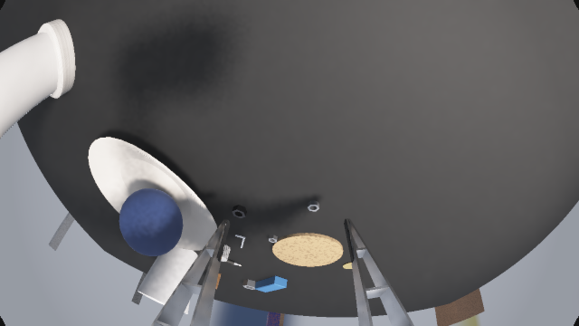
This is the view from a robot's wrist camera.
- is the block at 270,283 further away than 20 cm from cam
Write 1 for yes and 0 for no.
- 1
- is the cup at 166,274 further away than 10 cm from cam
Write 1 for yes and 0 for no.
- 1
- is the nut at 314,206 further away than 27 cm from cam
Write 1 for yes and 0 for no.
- 0
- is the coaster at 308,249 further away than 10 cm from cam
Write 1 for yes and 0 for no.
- 1
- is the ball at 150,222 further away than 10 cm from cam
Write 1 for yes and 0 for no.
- 1
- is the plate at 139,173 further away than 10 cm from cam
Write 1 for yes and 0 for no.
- 1
